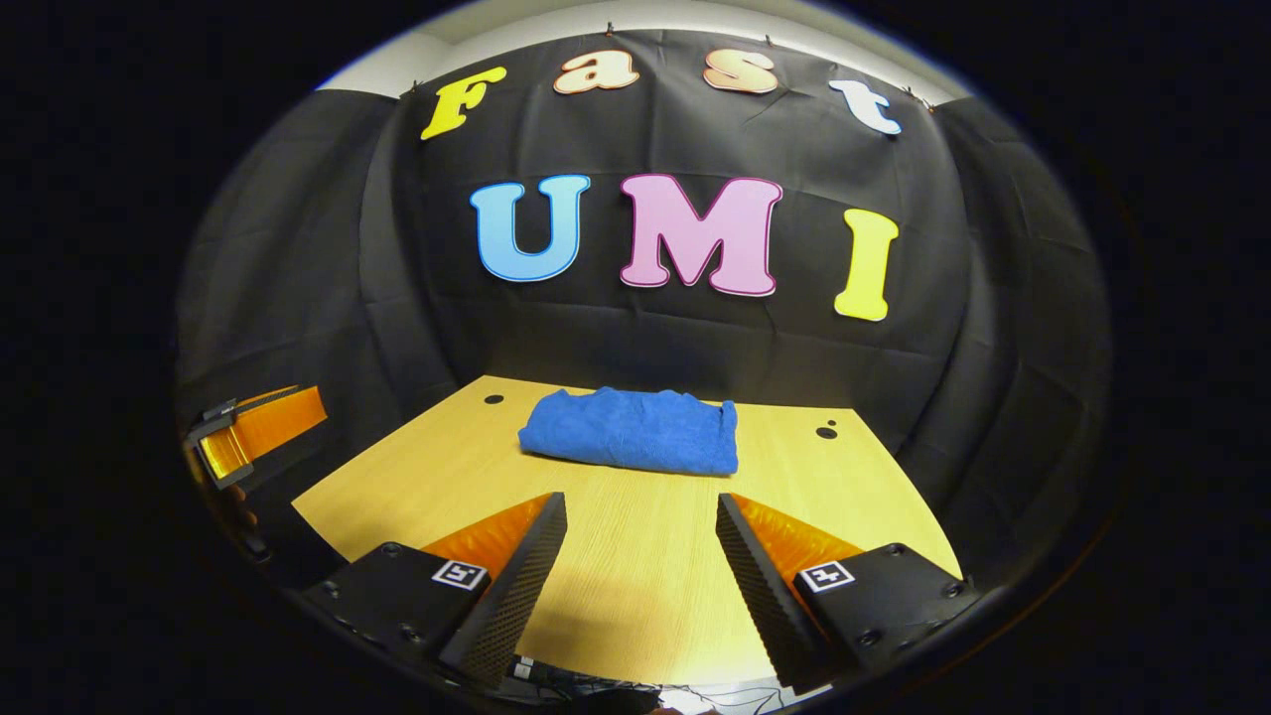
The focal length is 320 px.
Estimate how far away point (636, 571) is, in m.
0.318
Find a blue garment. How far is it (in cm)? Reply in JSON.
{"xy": [635, 430], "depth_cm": 62.8}
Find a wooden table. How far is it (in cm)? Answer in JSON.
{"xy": [616, 566], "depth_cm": 32.6}
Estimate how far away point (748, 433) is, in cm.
67.1
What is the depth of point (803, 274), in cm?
63.2
